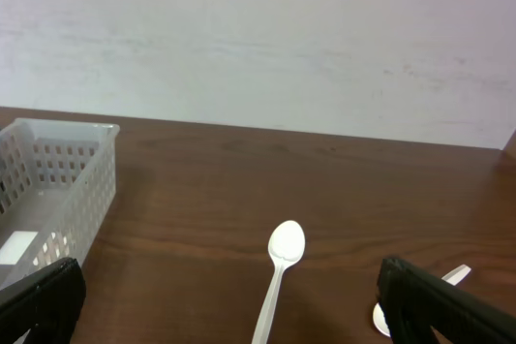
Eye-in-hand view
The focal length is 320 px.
Suppose something hits the white spoon at pixel x=461, y=271 on the side next to the white plastic utensil handle at pixel x=267, y=313. Does the white spoon at pixel x=461, y=271 move left or right in the image? Return JSON. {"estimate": "right"}
Is a small leftward camera yaw a good way to centre the white spoon at pixel x=461, y=271? Return JSON. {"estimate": "no"}
